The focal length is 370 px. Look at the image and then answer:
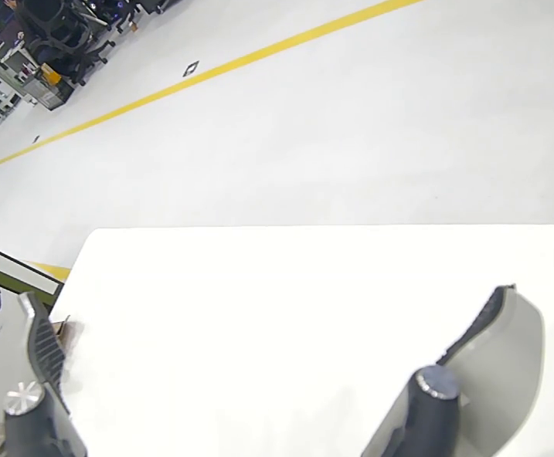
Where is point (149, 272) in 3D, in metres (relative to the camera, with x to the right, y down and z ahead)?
(-0.222, 0.074, 0.606)

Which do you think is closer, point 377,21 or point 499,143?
point 499,143

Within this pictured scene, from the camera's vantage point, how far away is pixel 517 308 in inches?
3.35

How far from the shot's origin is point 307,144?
1.577 metres

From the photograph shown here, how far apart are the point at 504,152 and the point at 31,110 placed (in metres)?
5.561

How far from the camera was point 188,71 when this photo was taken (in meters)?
2.640

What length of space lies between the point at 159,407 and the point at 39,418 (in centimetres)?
43.9

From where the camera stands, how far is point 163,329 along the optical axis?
52.0cm

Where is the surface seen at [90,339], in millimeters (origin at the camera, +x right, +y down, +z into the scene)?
(-328, 191, 593)

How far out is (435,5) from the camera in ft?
5.413

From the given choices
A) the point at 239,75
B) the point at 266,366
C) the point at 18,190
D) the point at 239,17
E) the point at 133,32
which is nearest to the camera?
the point at 266,366

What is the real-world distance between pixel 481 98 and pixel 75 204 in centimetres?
243.3

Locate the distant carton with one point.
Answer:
(61,328)

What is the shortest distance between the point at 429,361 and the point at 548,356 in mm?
89

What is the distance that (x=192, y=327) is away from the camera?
49.2 centimetres

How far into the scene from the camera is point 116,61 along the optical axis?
12.468ft

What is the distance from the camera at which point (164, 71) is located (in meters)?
2.898

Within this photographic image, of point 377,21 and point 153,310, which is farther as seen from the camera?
point 377,21
